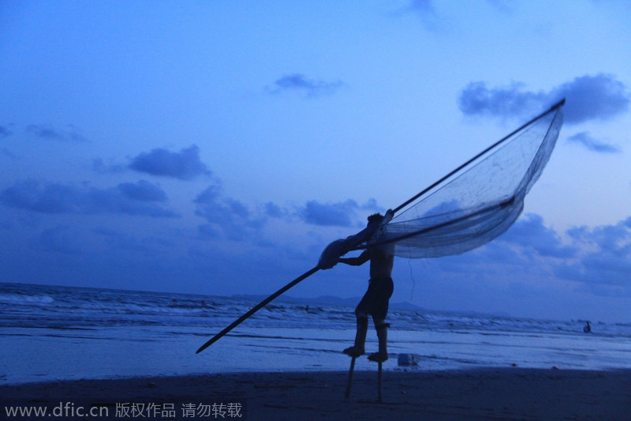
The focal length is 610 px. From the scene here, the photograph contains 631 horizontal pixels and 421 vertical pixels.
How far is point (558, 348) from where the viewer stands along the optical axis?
68.2 ft

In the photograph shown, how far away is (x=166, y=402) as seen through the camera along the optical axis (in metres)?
6.30

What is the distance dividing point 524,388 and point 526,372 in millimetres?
3102

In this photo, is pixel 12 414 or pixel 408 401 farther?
pixel 408 401

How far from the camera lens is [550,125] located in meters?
5.90

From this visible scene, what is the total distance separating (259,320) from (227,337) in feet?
34.7

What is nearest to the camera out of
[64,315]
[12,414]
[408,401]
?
[12,414]

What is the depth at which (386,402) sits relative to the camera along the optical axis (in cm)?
667

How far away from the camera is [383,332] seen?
6.33m

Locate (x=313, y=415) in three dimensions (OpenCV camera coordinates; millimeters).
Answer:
(-18, 1888, 5633)

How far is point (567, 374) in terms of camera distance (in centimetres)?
1182

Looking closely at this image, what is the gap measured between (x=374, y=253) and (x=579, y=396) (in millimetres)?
3935

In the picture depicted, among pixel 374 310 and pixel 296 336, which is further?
pixel 296 336

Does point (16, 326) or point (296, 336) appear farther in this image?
point (296, 336)

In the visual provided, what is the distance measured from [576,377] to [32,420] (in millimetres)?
9455

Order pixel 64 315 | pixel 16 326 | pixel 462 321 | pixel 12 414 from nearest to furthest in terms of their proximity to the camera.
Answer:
pixel 12 414, pixel 16 326, pixel 64 315, pixel 462 321

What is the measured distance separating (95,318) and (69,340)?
8.37m

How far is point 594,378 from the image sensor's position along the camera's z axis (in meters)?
11.3

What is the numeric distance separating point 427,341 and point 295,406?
45.8 ft

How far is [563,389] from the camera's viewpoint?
9070 mm

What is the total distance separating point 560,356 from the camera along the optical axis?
56.6ft

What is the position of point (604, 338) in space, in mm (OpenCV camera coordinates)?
(15358, 6789, 32500)

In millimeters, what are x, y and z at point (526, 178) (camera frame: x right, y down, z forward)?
(2043, -313, 5922)
